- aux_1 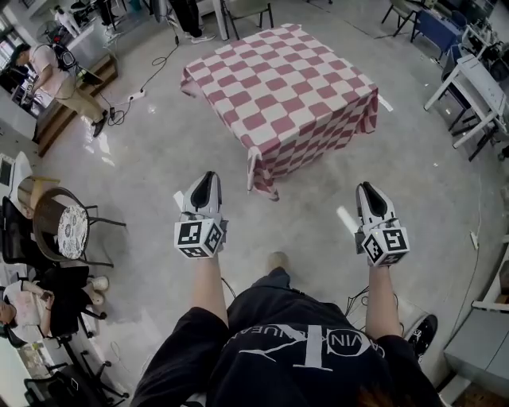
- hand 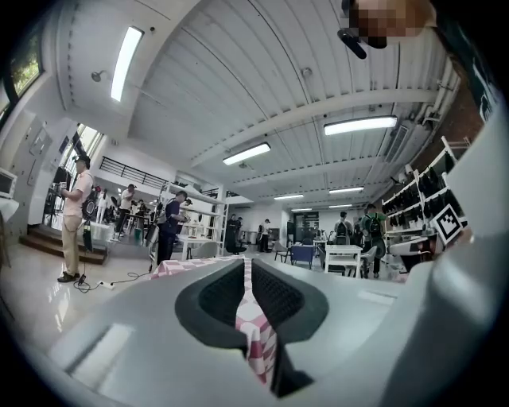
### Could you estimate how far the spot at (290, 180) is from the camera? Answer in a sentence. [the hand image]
I'd estimate 4.13 m.

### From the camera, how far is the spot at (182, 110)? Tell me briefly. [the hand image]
Around 1.69 m.

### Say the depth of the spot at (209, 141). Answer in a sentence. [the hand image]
The depth is 2.58 m.

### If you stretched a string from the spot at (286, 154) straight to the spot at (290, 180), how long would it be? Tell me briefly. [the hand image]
Just about 1.50 m.

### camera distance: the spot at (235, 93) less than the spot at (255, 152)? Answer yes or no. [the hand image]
yes

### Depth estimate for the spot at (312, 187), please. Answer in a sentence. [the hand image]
It's 4.53 m away.

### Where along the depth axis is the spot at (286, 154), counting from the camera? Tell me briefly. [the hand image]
Around 2.79 m.

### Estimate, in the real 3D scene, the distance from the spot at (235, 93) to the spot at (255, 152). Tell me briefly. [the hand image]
About 1.10 m, straight-line.

